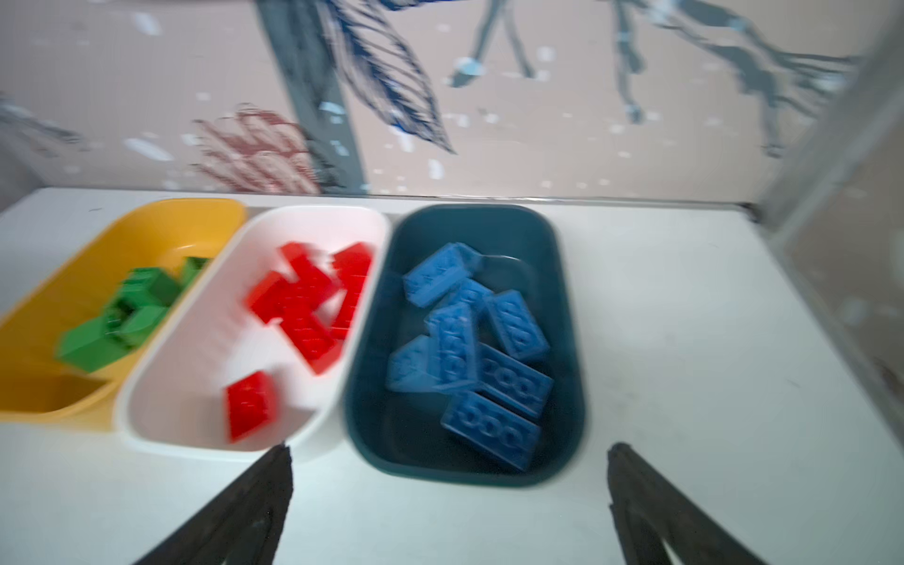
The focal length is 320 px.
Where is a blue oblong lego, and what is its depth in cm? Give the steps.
Pixel: (440, 271)
Endpoints: (407, 297), (462, 256)
Apparent span = √((462 - 407)² + (297 - 256)²) = 69 px
Real span ≈ 7.0 cm
Distance = focal length · real span / apparent span = 320 · 7.0 / 69 = 32.5 cm
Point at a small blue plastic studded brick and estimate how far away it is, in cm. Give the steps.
Pixel: (494, 428)
Endpoints: (449, 406), (533, 451)
Apparent span = √((533 - 449)² + (451 - 406)²) = 95 px
Real span ≈ 6.7 cm
Distance = focal length · real span / apparent span = 320 · 6.7 / 95 = 22.6 cm
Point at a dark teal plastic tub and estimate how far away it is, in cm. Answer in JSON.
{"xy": [400, 438], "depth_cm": 25.7}
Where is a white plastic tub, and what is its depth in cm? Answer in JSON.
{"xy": [214, 344], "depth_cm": 30.0}
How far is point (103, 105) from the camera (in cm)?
47.9
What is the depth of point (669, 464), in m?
0.236
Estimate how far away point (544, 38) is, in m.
0.352
